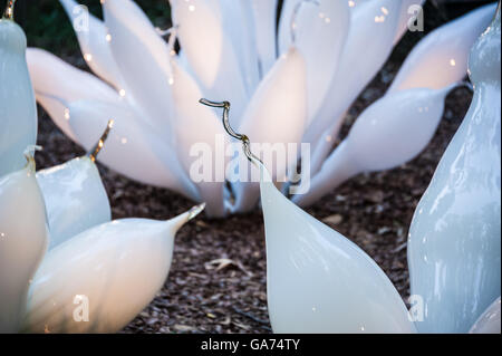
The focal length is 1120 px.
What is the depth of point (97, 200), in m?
2.169
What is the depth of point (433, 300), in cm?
180.4
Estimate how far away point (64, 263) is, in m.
1.964
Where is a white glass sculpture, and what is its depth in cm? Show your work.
Location: (319, 270)
Endpoints: (203, 100), (370, 330)
Span in the image = √((370 − 203)² + (330 − 100)²) = 284 px
True span ≈ 44.1 cm
Distance from the camera = focal length × true span / span in the image = 1120 × 44.1 / 284 = 173.9 cm
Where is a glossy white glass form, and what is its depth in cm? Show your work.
Location: (102, 275)
Endpoints: (23, 326), (202, 208)
Span in the image = √((202 − 23)² + (326 − 208)²) = 214 px
True span ≈ 37.6 cm
Distance from the camera = focal length × true span / span in the image = 1120 × 37.6 / 214 = 196.8 cm
